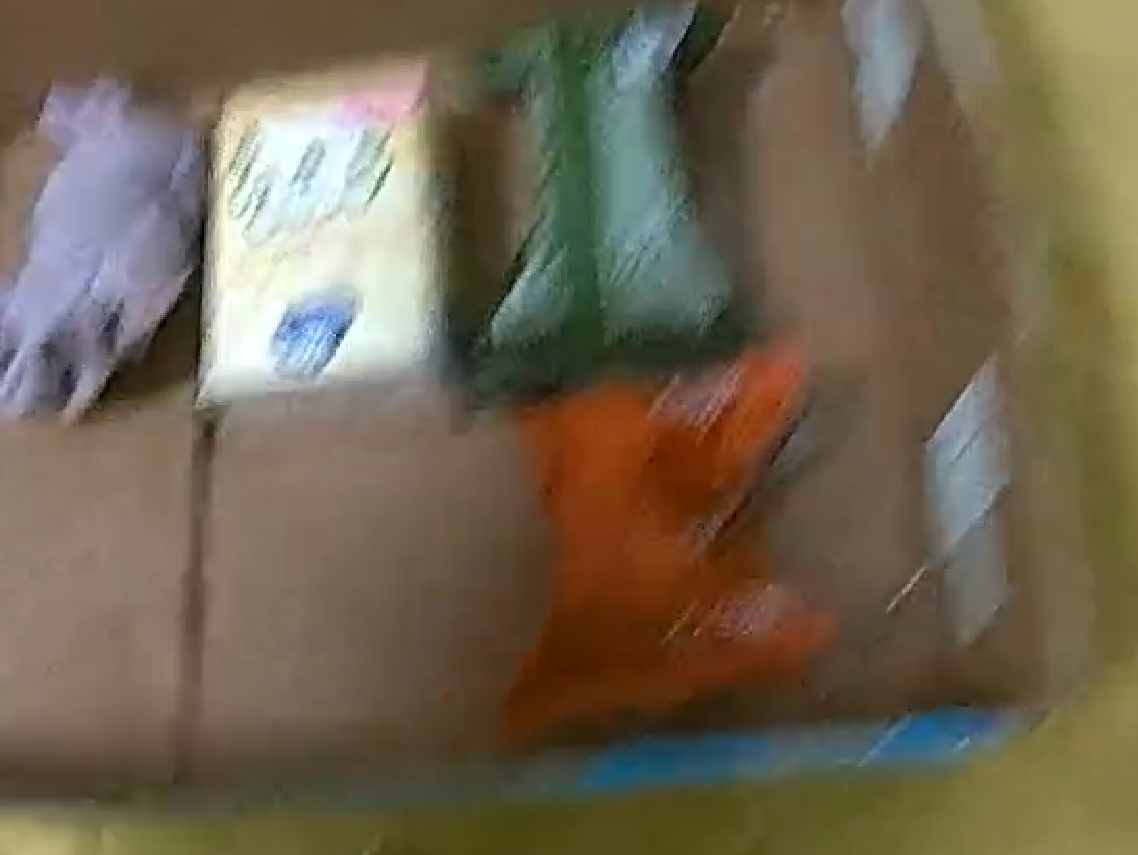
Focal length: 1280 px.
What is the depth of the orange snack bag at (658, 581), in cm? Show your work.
Actual size ≈ 7.4 cm
Edges: (634, 382), (674, 709)
Size in pixels = sqrt((674 - 634)^2 + (709 - 382)^2) = 329 px
Distance from the camera = focal length * actual size / size in pixels = 1280 * 7.4 / 329 = 28.8 cm
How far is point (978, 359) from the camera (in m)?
0.249
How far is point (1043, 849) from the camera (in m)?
0.297
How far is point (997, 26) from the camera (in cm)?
36.1
